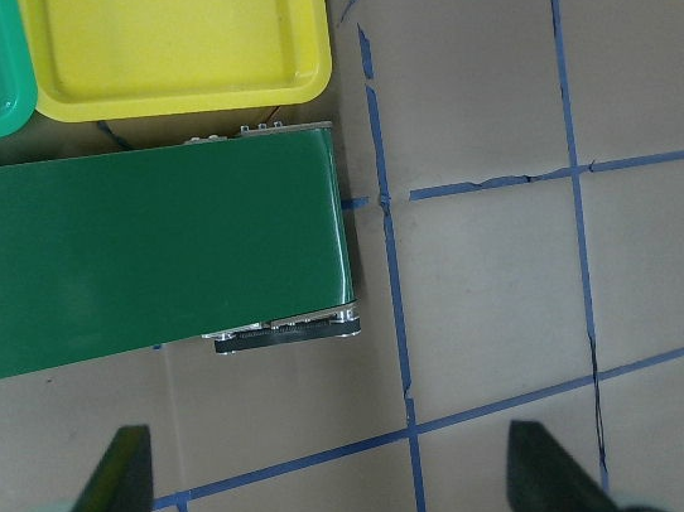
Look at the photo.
**Where do I need to move, side to side and up and down, to be pointing at the yellow tray at pixel column 152, row 17? A rough figure will do. Say it as you would aloud.**
one hundred twenty-seven millimetres to the left / two hundred six millimetres up

**By how much should the gripper move forward to bring its tips level with the yellow tray at pixel column 152, row 17? A rough figure will do. Say it as you would aloud.**
three hundred sixty-eight millimetres

